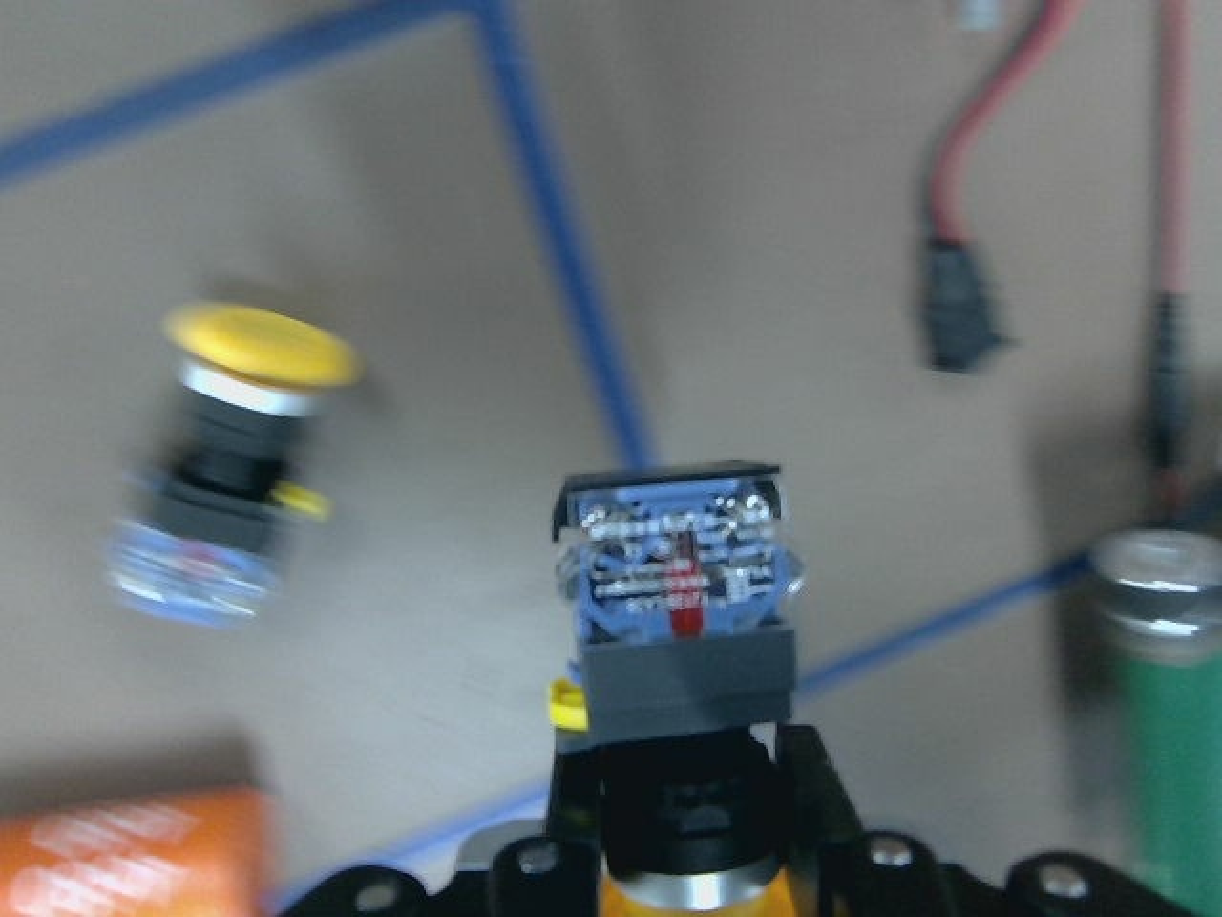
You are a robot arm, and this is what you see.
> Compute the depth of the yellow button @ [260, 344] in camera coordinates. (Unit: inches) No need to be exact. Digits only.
9
